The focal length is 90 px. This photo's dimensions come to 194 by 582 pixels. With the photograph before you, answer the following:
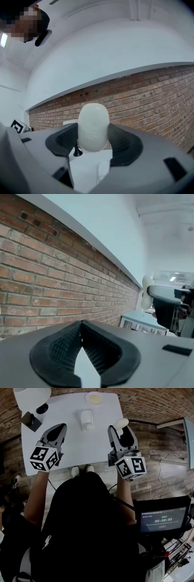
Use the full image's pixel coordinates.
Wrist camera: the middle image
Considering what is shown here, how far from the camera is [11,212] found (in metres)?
0.20

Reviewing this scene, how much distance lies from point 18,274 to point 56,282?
0.21m

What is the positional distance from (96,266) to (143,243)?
5.851 ft

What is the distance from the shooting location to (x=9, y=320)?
12.25 inches

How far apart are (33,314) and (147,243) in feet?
10.90

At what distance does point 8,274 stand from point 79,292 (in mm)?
478

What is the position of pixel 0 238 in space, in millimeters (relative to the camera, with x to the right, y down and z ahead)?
(-390, -210, 209)

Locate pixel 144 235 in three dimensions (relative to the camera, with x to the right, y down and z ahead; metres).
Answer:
(1.282, -1.383, 2.031)

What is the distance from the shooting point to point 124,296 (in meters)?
1.63

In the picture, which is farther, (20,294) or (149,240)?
(149,240)

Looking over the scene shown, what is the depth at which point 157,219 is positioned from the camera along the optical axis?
1.74 m

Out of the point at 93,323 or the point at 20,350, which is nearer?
the point at 20,350

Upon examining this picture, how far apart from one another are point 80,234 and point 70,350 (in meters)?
0.58

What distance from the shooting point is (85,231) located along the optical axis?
17.76 inches

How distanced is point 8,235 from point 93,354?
19.51 inches

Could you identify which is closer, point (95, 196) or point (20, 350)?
point (20, 350)

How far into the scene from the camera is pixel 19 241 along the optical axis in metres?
0.28

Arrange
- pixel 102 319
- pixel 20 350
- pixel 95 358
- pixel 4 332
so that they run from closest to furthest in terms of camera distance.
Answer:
pixel 20 350, pixel 95 358, pixel 4 332, pixel 102 319

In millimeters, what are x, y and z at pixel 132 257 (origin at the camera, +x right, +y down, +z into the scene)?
(503, -455, 1203)

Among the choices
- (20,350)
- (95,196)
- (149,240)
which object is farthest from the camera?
(149,240)

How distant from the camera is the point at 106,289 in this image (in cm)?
102.2

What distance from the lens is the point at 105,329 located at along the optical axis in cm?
9.3

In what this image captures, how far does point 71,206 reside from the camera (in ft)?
1.02
